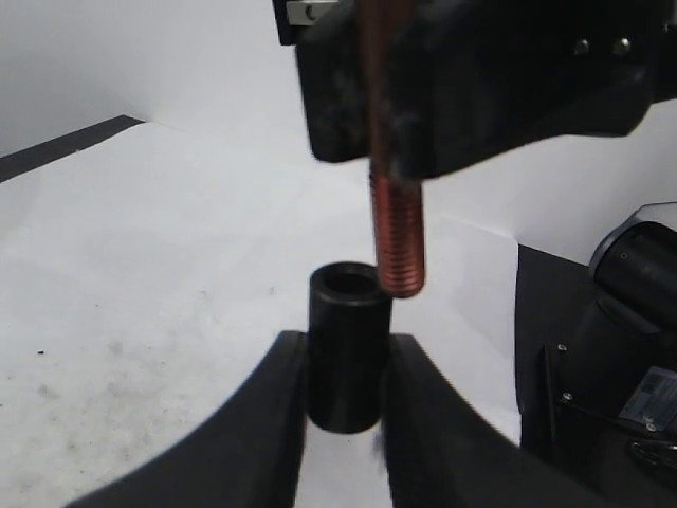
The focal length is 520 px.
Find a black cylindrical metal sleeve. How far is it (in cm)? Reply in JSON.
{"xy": [349, 330], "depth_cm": 10.6}
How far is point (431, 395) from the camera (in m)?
0.088
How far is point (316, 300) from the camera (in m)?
0.107
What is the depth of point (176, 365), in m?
0.418
